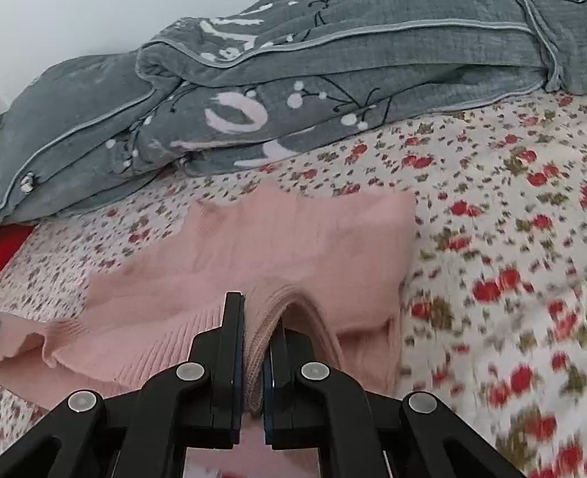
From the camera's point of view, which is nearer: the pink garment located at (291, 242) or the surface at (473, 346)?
The surface at (473, 346).

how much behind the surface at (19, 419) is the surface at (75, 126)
22.4cm.

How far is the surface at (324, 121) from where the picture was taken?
47.6cm.

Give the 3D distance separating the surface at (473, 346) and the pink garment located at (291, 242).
20.3cm.

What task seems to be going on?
The gripper seems to be folding a pink garment on a bed.

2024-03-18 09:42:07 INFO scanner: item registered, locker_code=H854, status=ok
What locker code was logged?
The logged locker code was H854.

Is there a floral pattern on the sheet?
Yes, the sheet has a floral pattern.

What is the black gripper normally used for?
It is used for grasping and moving objects.

